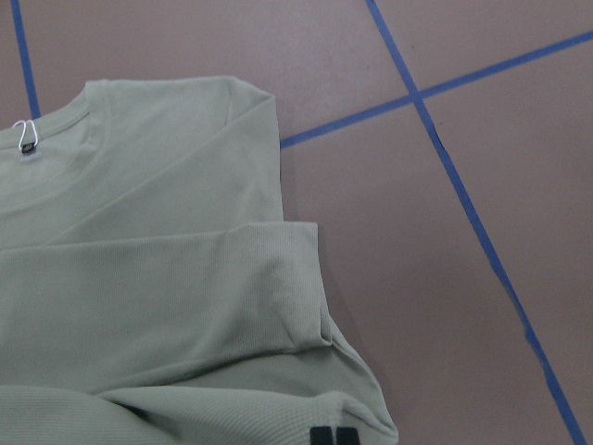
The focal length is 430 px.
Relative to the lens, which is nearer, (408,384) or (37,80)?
(408,384)

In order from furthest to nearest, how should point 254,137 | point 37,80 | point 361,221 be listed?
point 37,80 → point 254,137 → point 361,221

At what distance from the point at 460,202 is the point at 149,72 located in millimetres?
365

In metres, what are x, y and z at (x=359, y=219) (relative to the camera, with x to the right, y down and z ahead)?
(0.061, -0.002, 0.425)

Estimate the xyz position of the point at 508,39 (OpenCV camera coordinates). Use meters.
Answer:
(0.231, -0.199, 0.468)

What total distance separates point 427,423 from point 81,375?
1.038ft

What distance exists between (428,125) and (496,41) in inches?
5.06

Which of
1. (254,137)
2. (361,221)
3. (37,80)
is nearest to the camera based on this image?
(361,221)

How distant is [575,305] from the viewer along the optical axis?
0.39 metres

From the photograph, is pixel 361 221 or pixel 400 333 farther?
pixel 361 221

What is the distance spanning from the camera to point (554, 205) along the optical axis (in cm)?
41.7

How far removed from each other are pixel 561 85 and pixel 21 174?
1.906 feet

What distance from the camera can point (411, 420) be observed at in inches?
14.69

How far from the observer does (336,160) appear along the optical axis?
0.44 metres

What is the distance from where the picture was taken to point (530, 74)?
0.46 m

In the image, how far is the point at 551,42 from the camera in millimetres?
464

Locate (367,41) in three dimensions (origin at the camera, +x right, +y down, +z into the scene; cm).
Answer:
(7.8, -20.1, 47.9)

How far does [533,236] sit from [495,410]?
6.43 inches

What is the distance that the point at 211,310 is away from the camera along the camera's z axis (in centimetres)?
40.7

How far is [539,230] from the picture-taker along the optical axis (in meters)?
0.41

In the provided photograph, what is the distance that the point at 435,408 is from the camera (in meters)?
0.38

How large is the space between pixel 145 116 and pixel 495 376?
433 mm

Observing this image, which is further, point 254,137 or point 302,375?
point 254,137
